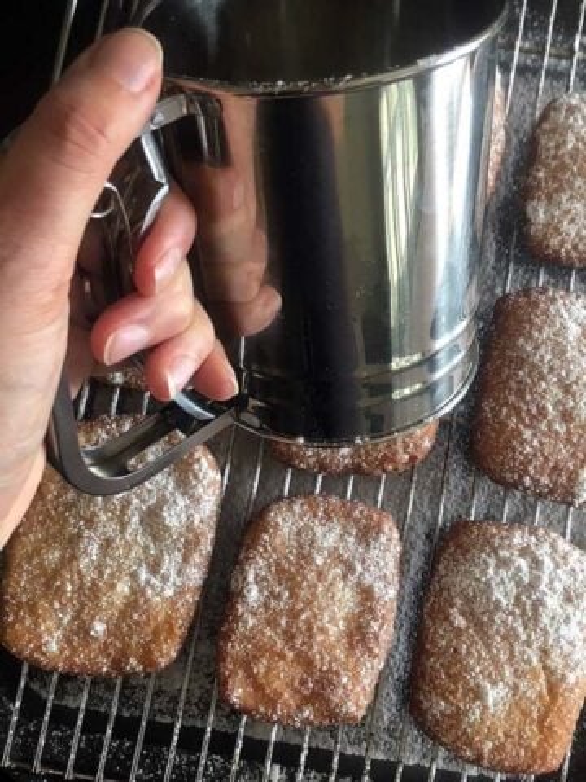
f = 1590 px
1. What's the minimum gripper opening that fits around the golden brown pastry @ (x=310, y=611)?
0.054 metres.
